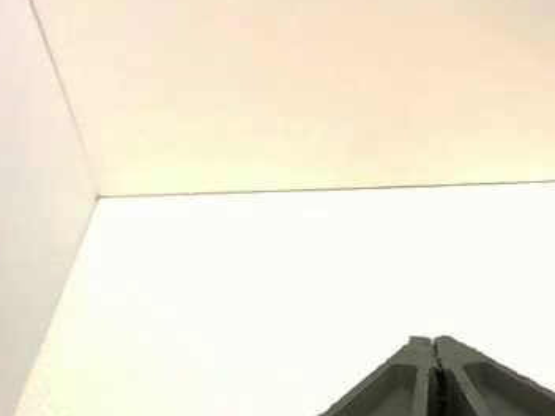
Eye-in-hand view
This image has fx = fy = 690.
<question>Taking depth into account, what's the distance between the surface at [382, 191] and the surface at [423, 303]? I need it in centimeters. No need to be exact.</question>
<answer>It comes to 15 cm.</answer>
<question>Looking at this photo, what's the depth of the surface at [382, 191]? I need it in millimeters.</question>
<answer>It's 677 mm away.</answer>
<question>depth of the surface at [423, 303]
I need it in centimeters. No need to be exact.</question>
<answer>56 cm from the camera.</answer>
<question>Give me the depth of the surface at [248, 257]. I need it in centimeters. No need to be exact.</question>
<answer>About 63 cm.</answer>
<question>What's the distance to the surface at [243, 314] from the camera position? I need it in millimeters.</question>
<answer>Around 581 mm.</answer>
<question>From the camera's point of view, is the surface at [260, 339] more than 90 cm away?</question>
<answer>Nope.</answer>
